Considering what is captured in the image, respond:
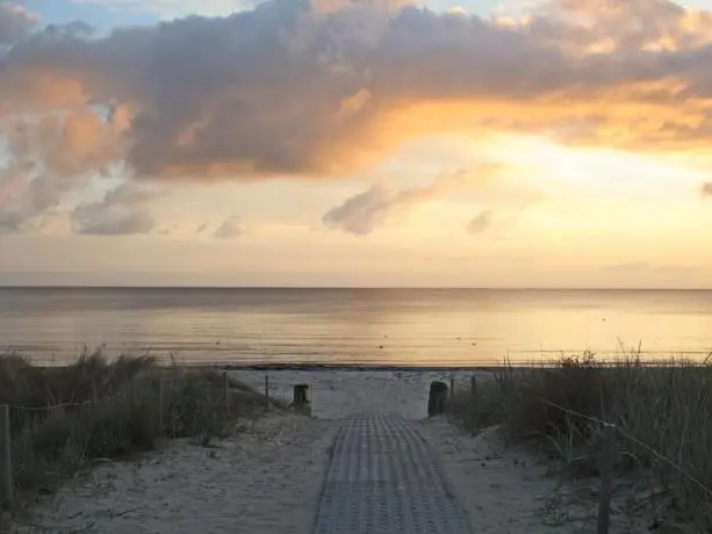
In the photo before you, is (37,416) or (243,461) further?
(37,416)

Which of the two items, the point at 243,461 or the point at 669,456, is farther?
the point at 243,461

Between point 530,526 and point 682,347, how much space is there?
51957 mm

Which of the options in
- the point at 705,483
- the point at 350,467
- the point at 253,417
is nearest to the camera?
the point at 705,483

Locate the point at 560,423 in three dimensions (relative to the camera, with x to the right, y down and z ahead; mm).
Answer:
(2691, 2058, 10731)

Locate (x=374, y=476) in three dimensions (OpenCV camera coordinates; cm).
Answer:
(21, 240, 938)

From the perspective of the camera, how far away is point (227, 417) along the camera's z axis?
14648 mm

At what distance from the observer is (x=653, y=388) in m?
9.35

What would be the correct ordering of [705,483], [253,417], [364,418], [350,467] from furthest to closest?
[364,418] → [253,417] → [350,467] → [705,483]

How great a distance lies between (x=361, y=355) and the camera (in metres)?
53.6

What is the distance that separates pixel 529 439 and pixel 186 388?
6457 millimetres

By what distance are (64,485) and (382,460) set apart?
13.1 feet

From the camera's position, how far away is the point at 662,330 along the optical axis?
7429 cm

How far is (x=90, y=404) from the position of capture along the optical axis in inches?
484

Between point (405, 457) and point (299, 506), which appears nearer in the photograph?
point (299, 506)

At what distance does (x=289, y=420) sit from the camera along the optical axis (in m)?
17.6

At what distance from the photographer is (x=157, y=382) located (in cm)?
1530

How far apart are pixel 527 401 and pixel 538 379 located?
2.60 ft

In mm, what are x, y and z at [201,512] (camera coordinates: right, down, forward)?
(-1509, 2403, 8038)

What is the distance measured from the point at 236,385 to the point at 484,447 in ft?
42.3

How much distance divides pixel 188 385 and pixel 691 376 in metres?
8.82

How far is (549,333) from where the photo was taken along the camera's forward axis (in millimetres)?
71124

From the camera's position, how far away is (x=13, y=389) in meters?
15.8
